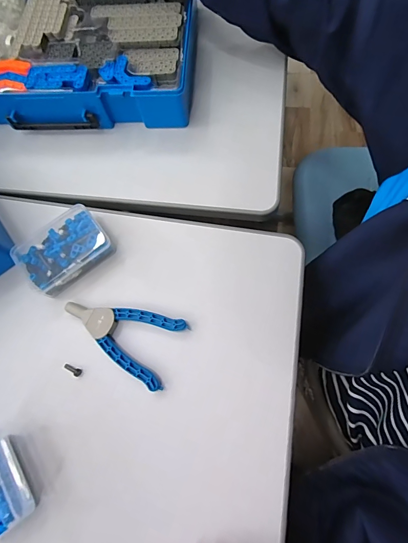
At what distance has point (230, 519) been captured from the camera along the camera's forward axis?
12.86 inches

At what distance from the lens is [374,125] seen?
31.0 cm

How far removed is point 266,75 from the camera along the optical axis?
47.3cm

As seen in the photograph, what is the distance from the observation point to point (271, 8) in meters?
0.379

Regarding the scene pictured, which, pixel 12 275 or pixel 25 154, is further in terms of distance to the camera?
pixel 25 154

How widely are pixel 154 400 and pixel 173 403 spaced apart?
0.065ft

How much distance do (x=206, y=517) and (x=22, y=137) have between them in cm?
49.6

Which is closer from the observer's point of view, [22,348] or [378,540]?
[378,540]

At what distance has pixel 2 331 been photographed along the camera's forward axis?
392 mm

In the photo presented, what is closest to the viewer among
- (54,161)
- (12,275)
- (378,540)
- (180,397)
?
(378,540)

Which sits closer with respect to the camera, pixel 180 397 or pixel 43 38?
pixel 180 397

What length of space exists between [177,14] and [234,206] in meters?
0.280

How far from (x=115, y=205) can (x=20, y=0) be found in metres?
0.385

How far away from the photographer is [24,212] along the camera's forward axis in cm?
42.5

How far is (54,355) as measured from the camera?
1.224 ft

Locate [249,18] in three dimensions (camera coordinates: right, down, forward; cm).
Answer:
(5.8, -32.2, 39.7)

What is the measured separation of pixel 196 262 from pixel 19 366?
0.711ft

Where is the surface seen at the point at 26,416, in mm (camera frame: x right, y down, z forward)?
(-174, 140, 355)

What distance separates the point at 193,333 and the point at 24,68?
402mm

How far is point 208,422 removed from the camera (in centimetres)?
35.3

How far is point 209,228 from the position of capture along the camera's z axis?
1.315 ft

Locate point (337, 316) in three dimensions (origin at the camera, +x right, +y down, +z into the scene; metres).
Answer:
(0.147, 0.047, 0.385)

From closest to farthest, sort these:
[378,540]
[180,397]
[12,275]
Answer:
[378,540] → [180,397] → [12,275]
